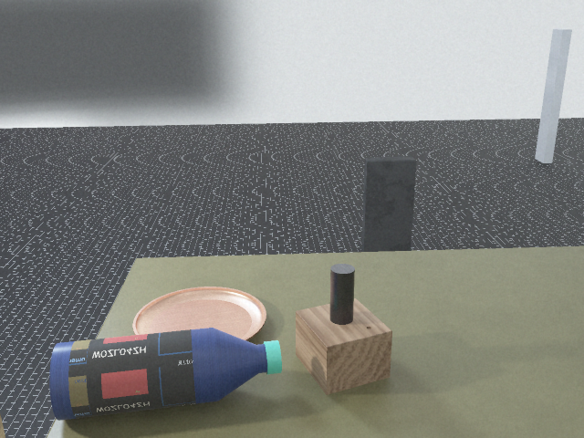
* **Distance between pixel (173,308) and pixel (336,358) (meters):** 0.243
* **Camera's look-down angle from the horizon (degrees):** 20
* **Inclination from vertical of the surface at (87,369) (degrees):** 47
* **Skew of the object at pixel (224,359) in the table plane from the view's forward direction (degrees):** 80
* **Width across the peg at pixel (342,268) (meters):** 0.023
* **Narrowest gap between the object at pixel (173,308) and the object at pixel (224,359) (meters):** 0.024
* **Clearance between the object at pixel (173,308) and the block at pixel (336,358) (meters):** 0.049
